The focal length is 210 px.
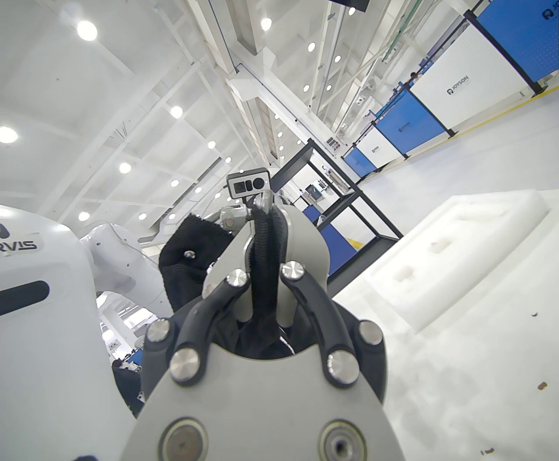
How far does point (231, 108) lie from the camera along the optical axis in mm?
3910

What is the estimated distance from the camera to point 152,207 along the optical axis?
447.3cm

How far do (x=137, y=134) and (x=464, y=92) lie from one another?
457.0 centimetres

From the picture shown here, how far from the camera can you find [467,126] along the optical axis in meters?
2.77

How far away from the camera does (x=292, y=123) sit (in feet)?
11.04

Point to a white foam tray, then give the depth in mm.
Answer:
(459, 248), 349 mm

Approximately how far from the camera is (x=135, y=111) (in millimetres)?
2595

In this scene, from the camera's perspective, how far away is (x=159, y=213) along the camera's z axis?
480.5cm

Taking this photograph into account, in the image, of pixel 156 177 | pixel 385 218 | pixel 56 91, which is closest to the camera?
pixel 385 218

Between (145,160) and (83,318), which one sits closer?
(83,318)

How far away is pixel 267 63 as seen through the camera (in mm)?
3022

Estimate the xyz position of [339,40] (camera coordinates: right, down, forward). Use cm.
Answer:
(134.2, -383.6, 402.2)

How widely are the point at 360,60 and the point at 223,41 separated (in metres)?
3.92

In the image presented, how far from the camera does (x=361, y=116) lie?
196.21 inches

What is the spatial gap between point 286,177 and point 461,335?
3.092ft

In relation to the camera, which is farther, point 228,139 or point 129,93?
point 228,139

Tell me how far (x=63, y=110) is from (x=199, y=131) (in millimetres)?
2072

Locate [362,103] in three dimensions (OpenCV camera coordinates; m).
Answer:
(2.153, -3.019, 4.941)
